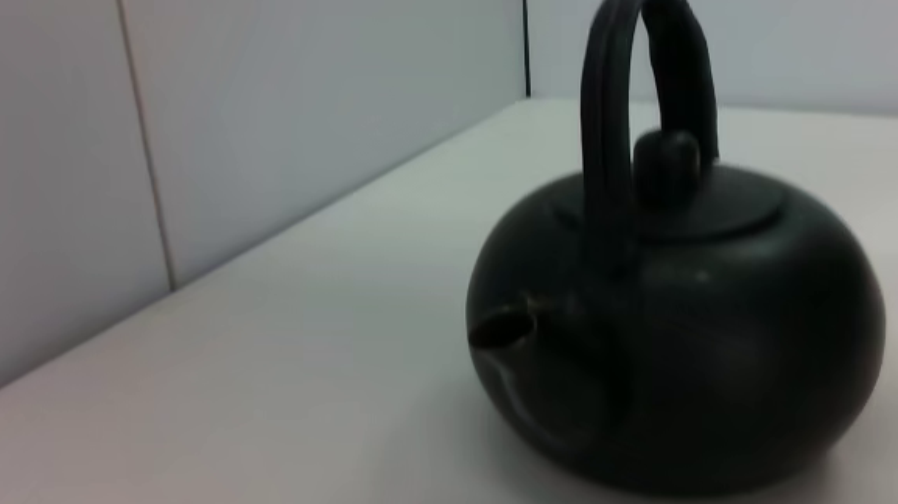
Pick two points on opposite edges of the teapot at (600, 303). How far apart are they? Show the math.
Actual size: about 11.9 cm
Endpoints: (483, 386), (778, 180)
Size in the image = sqrt((778 - 483)^2 + (386 - 180)^2) = 360 px
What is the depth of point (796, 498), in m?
0.296
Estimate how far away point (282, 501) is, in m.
0.315
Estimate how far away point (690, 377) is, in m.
0.265
